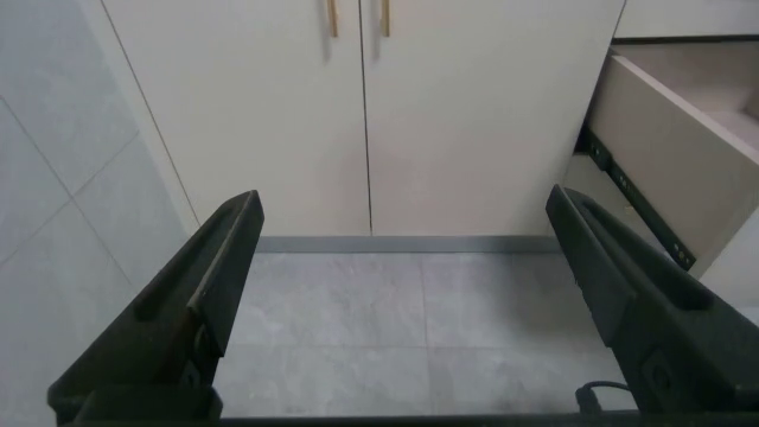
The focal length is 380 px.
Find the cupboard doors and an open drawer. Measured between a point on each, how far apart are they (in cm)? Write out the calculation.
Cupboard doors: at (368, 95), depth ~ 68.8 cm
Open drawer: at (676, 131), depth ~ 50.4 cm
Gap across the image ~ 43.0 cm
Depth gap = 68.8 - 50.4 = 18.4 cm
Distance = sqrt(gap across the image**2 + depth gap**2) = sqrt(43.0**2 + 18.4**2) = 46.8 cm
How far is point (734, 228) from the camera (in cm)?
42.7
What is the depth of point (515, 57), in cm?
64.1
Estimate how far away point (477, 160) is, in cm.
78.0
